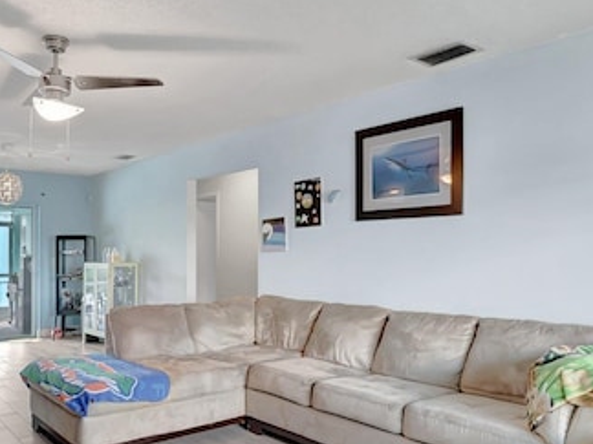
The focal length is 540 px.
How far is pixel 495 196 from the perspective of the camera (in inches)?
151

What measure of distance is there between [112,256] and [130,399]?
465 cm

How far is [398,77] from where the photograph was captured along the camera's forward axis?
4.26 meters

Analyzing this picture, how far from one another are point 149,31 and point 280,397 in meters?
2.46

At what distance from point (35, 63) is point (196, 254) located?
3584 mm

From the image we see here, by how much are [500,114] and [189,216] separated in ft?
12.6

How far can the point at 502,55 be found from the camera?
3.87m

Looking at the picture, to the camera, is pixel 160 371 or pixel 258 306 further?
pixel 258 306

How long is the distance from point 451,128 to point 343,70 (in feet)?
2.82

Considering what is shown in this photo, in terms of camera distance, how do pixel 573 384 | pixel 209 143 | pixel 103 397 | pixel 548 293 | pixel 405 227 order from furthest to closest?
pixel 209 143
pixel 405 227
pixel 548 293
pixel 103 397
pixel 573 384

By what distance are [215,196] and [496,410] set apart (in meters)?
5.14

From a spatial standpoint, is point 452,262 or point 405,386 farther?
point 452,262

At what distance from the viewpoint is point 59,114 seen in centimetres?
315

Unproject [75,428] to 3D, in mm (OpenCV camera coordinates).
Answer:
(-1307, 1226, 2960)

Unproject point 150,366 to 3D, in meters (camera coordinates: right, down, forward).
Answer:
(-1.04, 1.04, 3.70)

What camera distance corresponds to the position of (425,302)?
13.6ft

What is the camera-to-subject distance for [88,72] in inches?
151

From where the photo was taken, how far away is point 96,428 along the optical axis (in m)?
2.96

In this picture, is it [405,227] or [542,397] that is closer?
[542,397]

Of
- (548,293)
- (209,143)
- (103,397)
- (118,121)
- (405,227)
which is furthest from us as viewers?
(209,143)

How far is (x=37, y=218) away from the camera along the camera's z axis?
805 centimetres

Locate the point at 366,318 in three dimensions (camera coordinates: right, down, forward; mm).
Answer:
(508, 740, 4134)

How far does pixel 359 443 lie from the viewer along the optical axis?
10.3 ft
